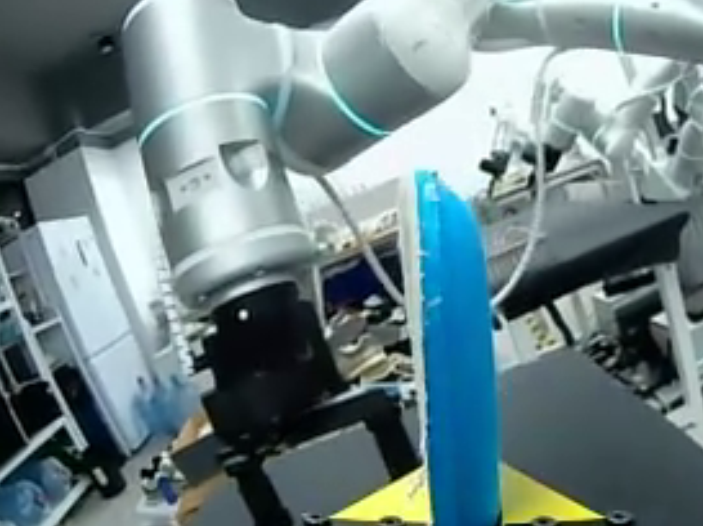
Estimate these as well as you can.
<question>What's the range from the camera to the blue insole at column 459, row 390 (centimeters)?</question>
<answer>approximately 8 cm</answer>
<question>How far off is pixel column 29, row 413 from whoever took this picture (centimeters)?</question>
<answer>approximately 312 cm</answer>
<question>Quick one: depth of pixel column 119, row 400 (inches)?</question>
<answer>approximately 155 in</answer>
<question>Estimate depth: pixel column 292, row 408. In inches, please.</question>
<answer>approximately 12 in</answer>
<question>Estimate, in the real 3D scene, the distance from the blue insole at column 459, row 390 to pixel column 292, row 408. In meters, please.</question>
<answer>approximately 0.24 m</answer>
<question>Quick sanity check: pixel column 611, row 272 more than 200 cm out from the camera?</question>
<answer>no</answer>
